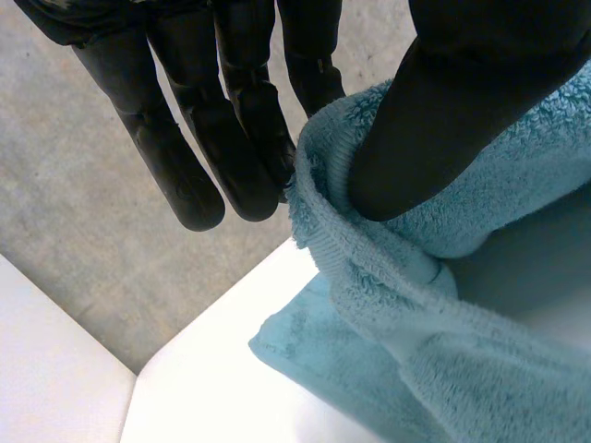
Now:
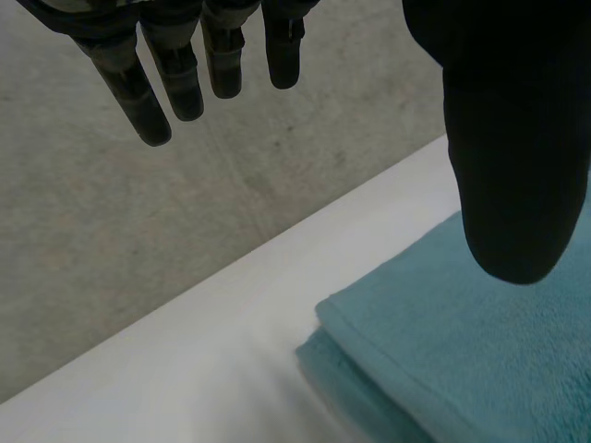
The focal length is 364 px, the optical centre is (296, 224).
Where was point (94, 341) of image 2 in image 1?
[234, 279]
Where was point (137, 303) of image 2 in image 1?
[262, 243]
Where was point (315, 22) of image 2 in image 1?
out of view
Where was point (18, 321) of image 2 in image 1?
[174, 268]
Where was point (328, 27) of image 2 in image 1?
out of view
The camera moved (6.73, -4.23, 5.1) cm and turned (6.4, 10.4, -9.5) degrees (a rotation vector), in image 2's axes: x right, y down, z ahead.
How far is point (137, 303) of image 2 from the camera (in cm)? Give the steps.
Match in image 1: (262, 243)
Lens distortion: small
Corrected for the turn = (262, 243) rotated by (-6.4, -10.4, 9.5) degrees = (187, 274)
Shift in x = 187 - 137 = 50 px
Pixels from centre = 187 - 296 = -109 px
Depth = (focal length · move right - pixels from centre · move ahead) / shift = (364 · 6.73 - (-109) · 5.1) / 50 = (2449.72 - (-555.9)) / 50 = 3005.62 / 50 = 60.1 cm
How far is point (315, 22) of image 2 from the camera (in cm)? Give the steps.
Match in image 1: out of view, so can't triangulate
Depth ≈ 69.3 cm
